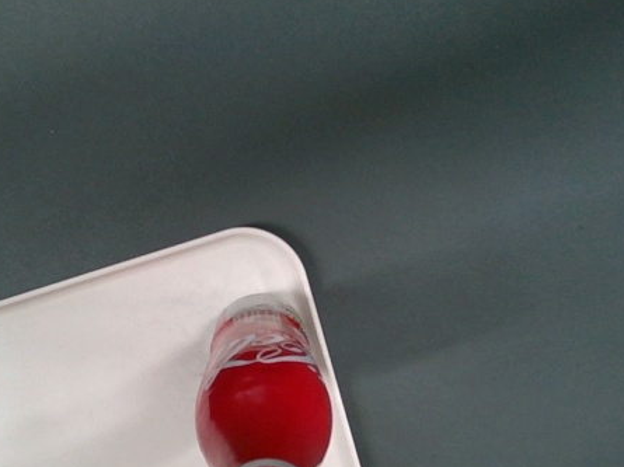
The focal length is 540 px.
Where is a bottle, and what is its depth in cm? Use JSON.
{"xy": [262, 403], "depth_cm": 18.2}
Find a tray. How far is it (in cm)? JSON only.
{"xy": [63, 383], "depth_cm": 31.5}
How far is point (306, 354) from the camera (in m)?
0.213
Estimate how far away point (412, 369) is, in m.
0.311
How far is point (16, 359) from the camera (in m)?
0.312
